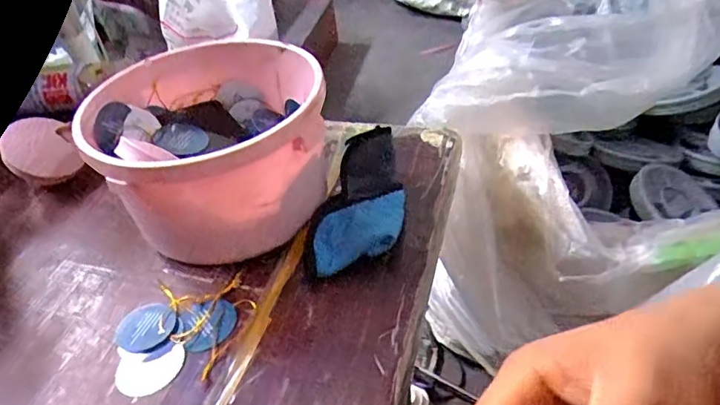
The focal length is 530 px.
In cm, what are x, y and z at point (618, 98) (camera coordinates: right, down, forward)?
(29.6, -12.0, 60.8)

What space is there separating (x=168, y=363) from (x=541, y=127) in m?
0.480

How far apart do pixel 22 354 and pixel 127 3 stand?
184.0 cm

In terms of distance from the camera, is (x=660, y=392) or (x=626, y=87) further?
(x=626, y=87)

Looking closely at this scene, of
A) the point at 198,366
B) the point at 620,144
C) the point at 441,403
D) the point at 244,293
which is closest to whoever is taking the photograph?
the point at 198,366

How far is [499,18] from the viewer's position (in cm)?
84.4

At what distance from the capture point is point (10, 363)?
0.443 meters

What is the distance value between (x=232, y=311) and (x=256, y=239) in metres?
0.066

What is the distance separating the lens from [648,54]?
60.7cm

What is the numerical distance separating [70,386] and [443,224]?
1.161 ft

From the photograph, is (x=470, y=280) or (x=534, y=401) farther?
(x=470, y=280)

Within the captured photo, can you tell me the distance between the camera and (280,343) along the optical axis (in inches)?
17.27

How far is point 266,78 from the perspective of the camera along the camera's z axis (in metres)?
0.576

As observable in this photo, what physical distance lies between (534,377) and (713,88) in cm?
77.6

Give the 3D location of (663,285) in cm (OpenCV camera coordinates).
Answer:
(33.1, 9.0, 57.8)

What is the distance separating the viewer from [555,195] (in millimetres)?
595

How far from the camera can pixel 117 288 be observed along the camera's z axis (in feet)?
1.607

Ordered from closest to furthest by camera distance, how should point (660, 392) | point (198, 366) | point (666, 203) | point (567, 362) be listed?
point (660, 392), point (567, 362), point (198, 366), point (666, 203)

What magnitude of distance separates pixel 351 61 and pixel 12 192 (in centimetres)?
165.6

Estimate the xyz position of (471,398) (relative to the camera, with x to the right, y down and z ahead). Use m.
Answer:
(0.237, 0.416, 1.125)

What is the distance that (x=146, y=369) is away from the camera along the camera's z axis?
1.389ft

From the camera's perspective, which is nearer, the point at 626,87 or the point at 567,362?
the point at 567,362

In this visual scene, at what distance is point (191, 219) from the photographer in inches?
17.70
